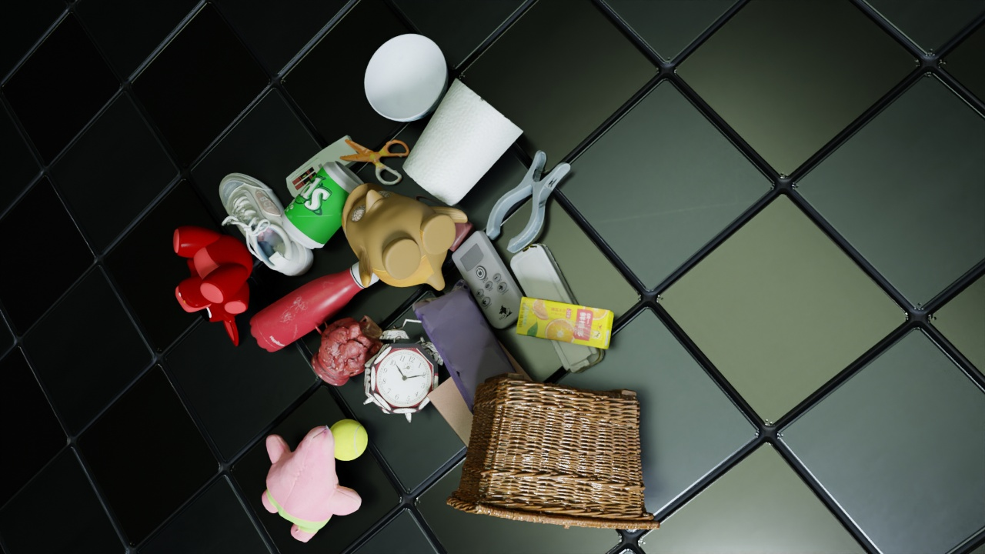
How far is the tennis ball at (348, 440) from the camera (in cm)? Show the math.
Opposite edges: (348, 418), (348, 461)
True size parallel to the image plane ≈ 6.9 cm
Size in pixels = 461 − 418 = 43 px
Focal length ≈ 710 px
Depth = focal length × true size / size in pixels = 710 × 6.9 / 43 = 113.9 cm
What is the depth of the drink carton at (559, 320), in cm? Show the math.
Opposite edges: (518, 315), (611, 330)
True size parallel to the image plane ≈ 13.9 cm
Size in pixels = √((611 − 518)² + (330 − 315)²) = 94 px
Depth = focal length × true size / size in pixels = 710 × 13.9 / 94 = 105.0 cm
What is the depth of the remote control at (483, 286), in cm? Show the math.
Opposite edges: (465, 240), (514, 323)
True size parallel to the image plane ≈ 15.2 cm
Size in pixels = √((514 − 465)² + (323 − 240)²) = 96 px
Depth = focal length × true size / size in pixels = 710 × 15.2 / 96 = 112.4 cm
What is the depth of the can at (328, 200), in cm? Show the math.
Opposite edges: (352, 171), (294, 238)
True size parallel to the image plane ≈ 15.0 cm
Size in pixels = √((352 − 294)² + (238 − 171)²) = 89 px
Depth = focal length × true size / size in pixels = 710 × 15.0 / 89 = 119.7 cm
